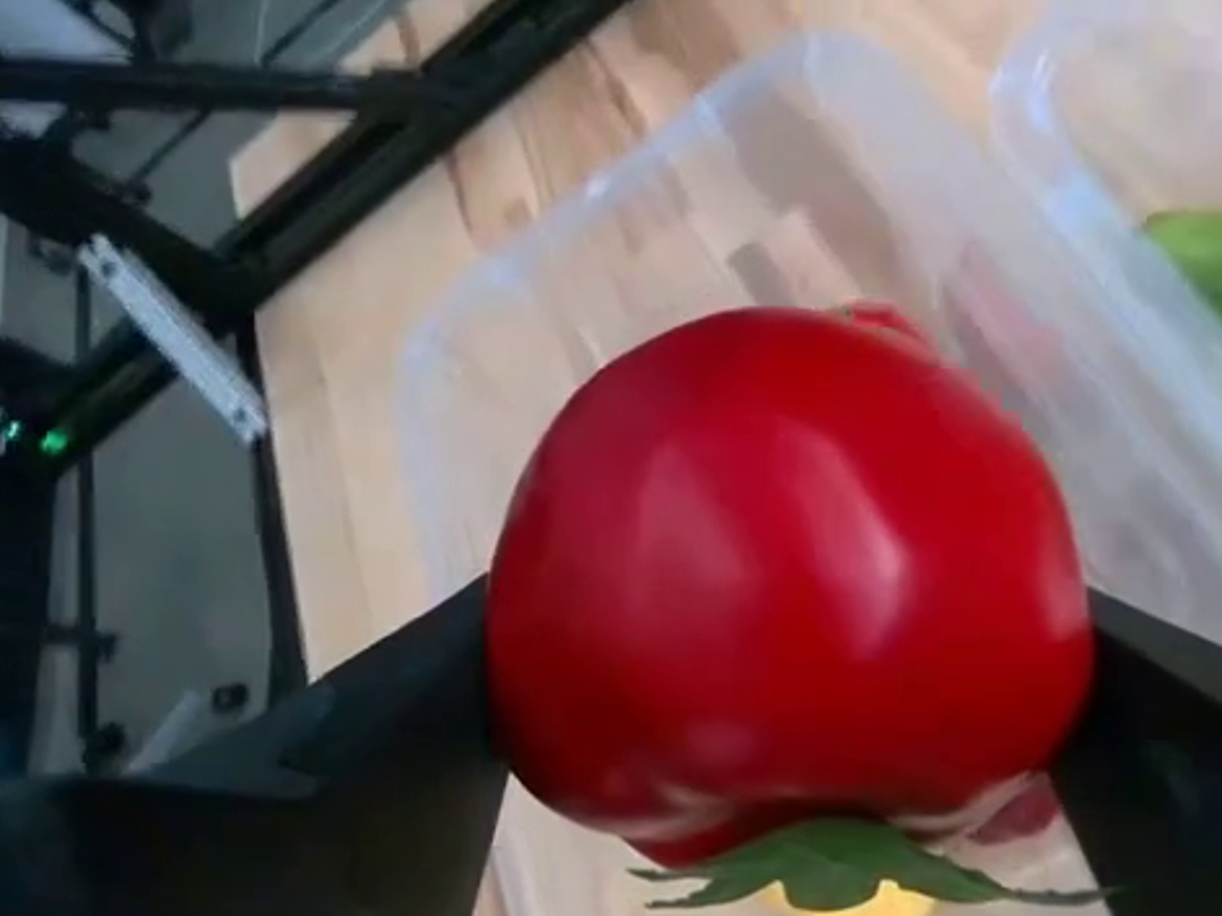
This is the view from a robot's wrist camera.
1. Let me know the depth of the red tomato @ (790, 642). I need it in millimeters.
around 69 millimeters
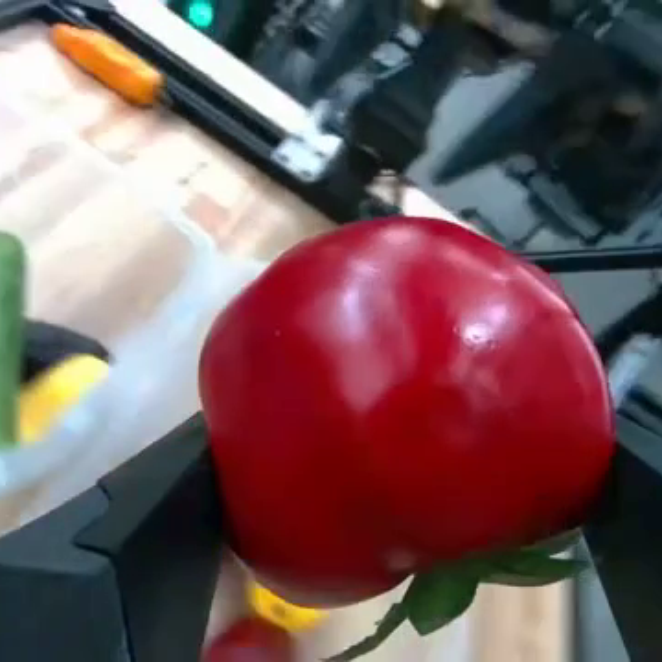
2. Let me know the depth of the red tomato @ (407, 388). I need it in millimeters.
around 76 millimeters
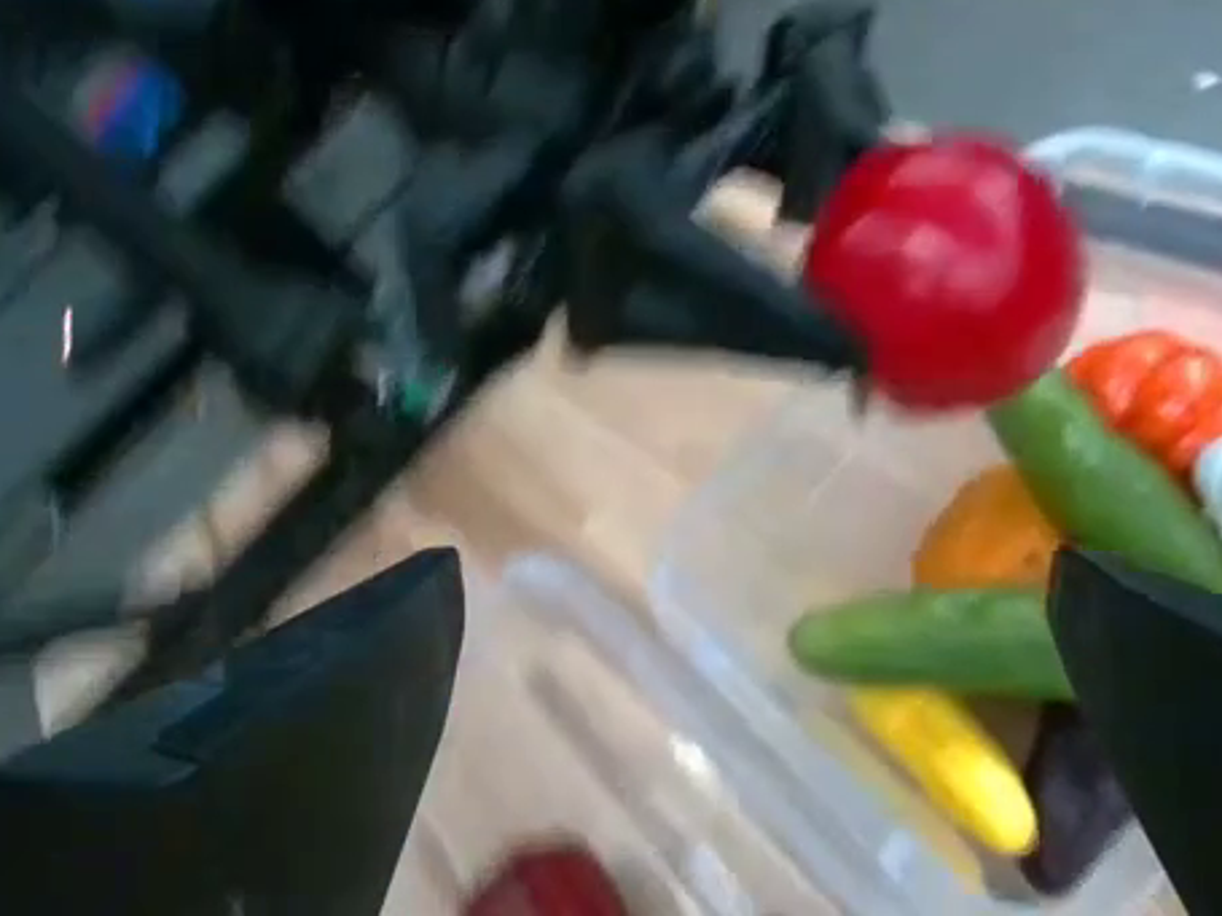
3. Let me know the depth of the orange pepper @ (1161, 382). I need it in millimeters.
around 349 millimeters
